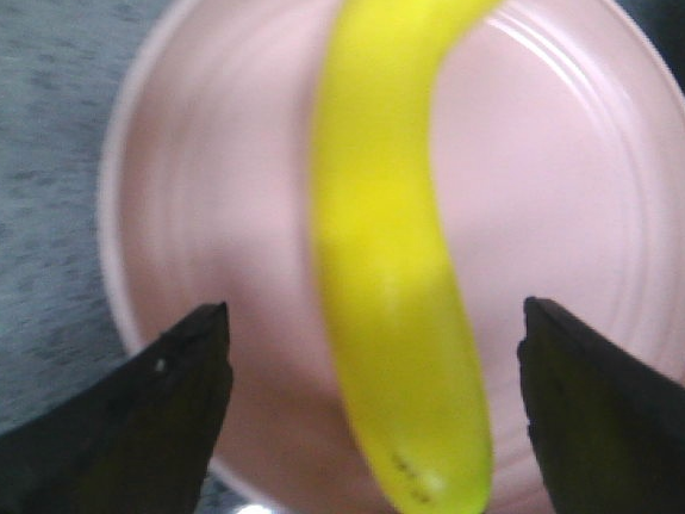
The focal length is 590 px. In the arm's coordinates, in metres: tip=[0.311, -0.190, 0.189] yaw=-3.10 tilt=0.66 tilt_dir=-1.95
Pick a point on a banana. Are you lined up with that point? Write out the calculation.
Banana: pixel (408, 370)
Spot straight below the gripper: (331, 364)
Offset right in the picture ≈ 0.015 m
Offset up in the picture ≈ -0.001 m
Picture right, in the arm's axes = (cos(yaw), sin(yaw)) = (cos(-3.10), sin(-3.10)) = (-0.999, -0.042)
Picture up, in the arm's axes = (-sin(yaw), cos(yaw)) = (0.042, -0.999)
Move = offset right * picture right + offset up * picture up = 0.015 * (-0.999, -0.042) + (-0.001) * (0.042, -0.999) = (-0.015, 0.000) m
Target = tip + move = (0.311, -0.190) + (-0.015, 0.000) = (0.296, -0.190) m
Length of the move = sqrt((-0.015)^2 + 0.000^2) = 0.015 m
Lined up (within 0.02 m)? 0.015 < 0.02, so yes
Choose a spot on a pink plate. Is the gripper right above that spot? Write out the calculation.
Pink plate: pixel (574, 183)
Spot straight below the gripper: (331, 364)
Offset right in the picture ≈ 0.097 m
Offset up in the picture ≈ 0.066 m
Picture right, in the arm's axes = (cos(yaw), sin(yaw)) = (cos(-3.10), sin(-3.10)) = (-0.999, -0.042)
Picture up, in the arm's axes = (-sin(yaw), cos(yaw)) = (0.042, -0.999)
Move = offset right * picture right + offset up * picture up = 0.097 * (-0.999, -0.042) + 0.066 * (0.042, -0.999) = (-0.094, -0.070) m
Target = tip + move = (0.311, -0.190) + (-0.094, -0.070) = (0.217, -0.260) m
Length of the move = sqrt((-0.094)^2 + (-0.070)^2) = 0.117 m
Lined up (within 0.02 m)? 0.117 >= 0.02, so no
